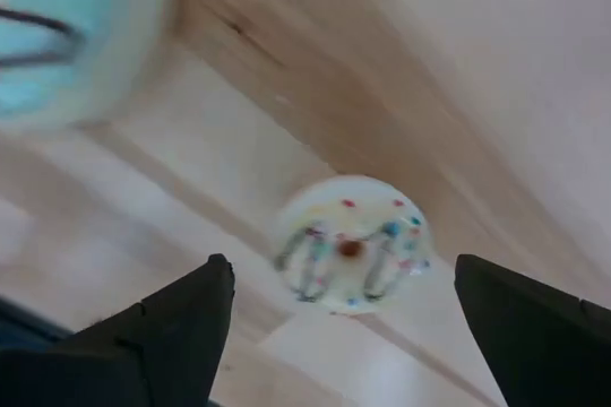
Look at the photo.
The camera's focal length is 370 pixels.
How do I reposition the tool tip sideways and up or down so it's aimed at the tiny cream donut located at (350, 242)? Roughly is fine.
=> Go 1 mm to the right and 8 mm up.
